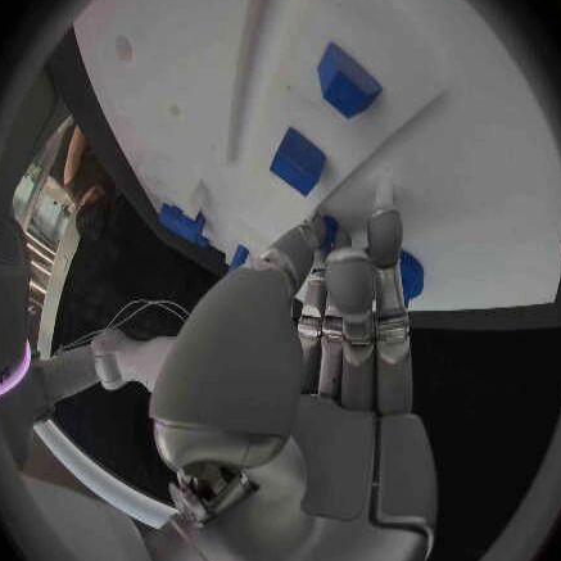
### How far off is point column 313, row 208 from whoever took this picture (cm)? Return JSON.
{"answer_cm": 11.5}

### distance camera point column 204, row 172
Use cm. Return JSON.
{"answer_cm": 12.6}

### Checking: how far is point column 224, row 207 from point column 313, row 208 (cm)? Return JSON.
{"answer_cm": 9.7}

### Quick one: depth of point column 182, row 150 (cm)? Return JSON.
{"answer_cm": 10.8}

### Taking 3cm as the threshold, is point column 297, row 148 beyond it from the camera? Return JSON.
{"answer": true}

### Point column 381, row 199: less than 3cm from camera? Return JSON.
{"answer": false}

